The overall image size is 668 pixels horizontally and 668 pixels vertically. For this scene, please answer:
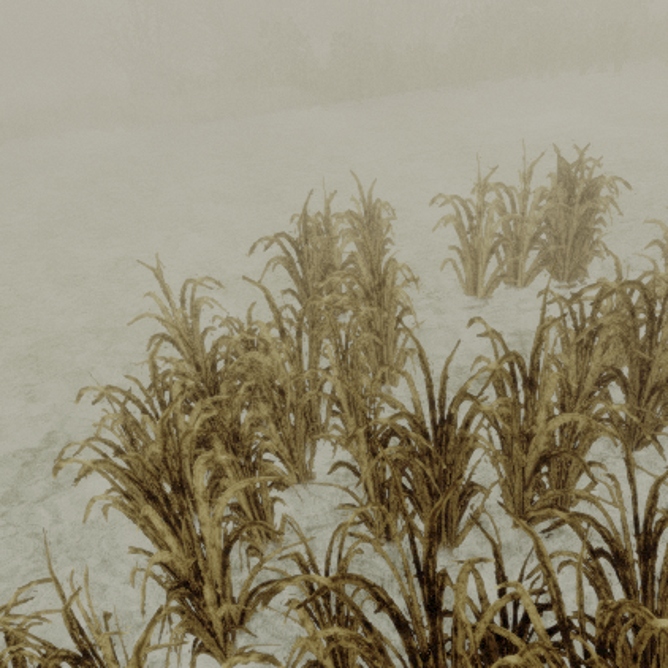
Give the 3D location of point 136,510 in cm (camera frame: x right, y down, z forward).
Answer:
(-105, 94, 267)

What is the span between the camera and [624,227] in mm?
8288

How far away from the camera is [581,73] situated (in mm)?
20459

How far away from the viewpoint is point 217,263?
9300 millimetres

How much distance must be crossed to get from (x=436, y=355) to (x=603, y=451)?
2049 mm

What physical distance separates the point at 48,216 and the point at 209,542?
13.7m

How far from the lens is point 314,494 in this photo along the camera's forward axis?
4.46 meters

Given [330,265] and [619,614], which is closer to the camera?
[619,614]

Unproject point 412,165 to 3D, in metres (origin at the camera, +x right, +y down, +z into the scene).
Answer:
(2.01, -4.38, 13.17)

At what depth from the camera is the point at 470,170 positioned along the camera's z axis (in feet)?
39.9

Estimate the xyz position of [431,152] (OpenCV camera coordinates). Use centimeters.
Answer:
(265, -500, 1400)

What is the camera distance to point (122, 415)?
3545mm

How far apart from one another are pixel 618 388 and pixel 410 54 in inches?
844

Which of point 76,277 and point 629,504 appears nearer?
point 629,504

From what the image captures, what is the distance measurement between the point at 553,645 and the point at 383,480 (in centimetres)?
138

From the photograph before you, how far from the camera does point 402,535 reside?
360 cm

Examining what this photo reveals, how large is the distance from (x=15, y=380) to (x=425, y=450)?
19.8 feet

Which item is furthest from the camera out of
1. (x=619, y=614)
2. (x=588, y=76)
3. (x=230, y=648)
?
(x=588, y=76)

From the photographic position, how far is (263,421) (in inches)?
194

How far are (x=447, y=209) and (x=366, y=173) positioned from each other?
372 cm

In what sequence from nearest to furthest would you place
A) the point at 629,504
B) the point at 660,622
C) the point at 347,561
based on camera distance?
the point at 660,622, the point at 347,561, the point at 629,504

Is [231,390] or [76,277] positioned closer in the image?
[231,390]
